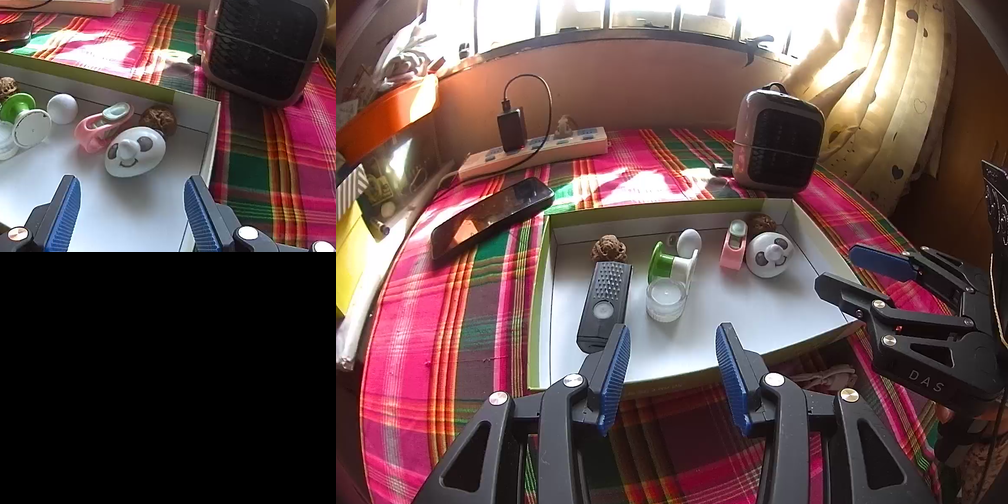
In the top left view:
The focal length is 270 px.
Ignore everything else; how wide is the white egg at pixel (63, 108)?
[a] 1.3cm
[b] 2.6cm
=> b
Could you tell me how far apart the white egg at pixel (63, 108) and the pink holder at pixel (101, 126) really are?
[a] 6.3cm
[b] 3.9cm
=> b
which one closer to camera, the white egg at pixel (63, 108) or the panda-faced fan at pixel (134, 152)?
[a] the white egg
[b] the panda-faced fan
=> b
